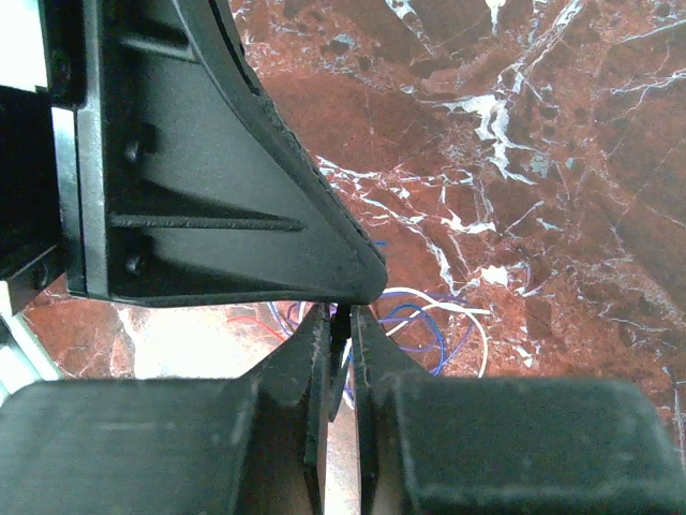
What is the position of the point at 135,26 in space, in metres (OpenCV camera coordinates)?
(-0.045, -0.050, 0.088)

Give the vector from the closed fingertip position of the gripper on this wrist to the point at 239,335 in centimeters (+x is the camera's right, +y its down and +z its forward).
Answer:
(-8.0, 4.2, 18.9)

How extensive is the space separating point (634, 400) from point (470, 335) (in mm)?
302

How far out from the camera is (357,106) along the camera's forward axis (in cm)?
34.7

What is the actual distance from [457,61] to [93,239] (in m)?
0.33

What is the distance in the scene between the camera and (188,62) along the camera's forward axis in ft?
0.31

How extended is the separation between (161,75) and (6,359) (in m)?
0.38

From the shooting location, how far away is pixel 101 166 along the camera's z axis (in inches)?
3.63

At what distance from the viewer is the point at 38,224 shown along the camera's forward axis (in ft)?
0.34

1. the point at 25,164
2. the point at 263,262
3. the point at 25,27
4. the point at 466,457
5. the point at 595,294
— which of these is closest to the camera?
the point at 466,457

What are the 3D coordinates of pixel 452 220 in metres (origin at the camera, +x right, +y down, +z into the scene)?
(0.084, -0.032, 0.332)

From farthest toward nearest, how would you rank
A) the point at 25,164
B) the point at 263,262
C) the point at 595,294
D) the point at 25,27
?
the point at 595,294 > the point at 263,262 > the point at 25,164 > the point at 25,27

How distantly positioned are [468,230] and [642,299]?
13.9cm

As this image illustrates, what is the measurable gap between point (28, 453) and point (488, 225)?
0.33 meters

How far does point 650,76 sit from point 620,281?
164mm

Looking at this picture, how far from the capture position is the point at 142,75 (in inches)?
3.72

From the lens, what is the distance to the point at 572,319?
31.7 cm

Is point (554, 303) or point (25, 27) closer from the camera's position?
point (25, 27)

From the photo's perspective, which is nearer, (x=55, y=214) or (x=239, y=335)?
(x=55, y=214)

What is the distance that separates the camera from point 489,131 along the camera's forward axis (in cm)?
33.6

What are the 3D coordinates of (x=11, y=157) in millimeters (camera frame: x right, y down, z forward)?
(-75, -23, 93)

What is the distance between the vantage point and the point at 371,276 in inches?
5.11

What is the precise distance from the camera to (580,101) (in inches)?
13.05

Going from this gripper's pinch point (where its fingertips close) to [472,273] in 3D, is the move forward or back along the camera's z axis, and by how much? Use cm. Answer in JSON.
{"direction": "forward", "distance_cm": 17.8}

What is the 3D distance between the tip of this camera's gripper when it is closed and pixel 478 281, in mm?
208

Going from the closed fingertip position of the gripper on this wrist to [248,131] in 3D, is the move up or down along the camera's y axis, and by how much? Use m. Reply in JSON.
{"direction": "up", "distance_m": 0.050}

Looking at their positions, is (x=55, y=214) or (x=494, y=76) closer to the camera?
(x=55, y=214)
